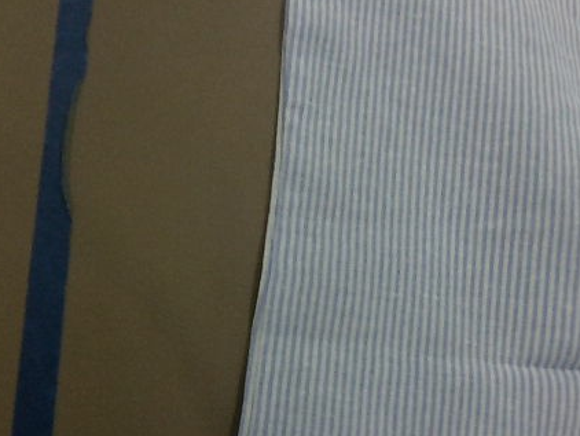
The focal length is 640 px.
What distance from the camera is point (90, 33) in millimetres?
187

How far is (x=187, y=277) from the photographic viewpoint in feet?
0.566

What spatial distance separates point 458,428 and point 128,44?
14.3cm

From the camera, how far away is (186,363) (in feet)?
0.544

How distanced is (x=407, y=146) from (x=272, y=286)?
0.060m

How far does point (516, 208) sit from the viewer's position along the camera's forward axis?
19.1 centimetres

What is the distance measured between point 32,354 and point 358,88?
0.396 feet

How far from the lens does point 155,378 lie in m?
0.163

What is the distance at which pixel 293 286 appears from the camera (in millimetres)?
177

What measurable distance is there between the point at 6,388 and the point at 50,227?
0.043m

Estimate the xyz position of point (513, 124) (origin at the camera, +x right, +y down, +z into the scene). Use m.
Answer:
(0.067, -0.028, 0.198)

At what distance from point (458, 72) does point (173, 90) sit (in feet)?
0.286

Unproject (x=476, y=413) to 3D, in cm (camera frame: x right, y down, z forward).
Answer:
(5.0, 5.3, 17.5)

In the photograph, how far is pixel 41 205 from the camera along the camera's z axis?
170mm

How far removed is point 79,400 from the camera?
0.158 metres

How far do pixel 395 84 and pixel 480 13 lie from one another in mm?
38

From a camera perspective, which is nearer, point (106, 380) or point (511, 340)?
point (106, 380)

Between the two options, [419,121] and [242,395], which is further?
[419,121]

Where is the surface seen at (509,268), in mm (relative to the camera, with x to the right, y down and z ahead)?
(63, 15, 187)

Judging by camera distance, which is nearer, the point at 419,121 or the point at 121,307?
the point at 121,307

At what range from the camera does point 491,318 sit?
7.25 inches
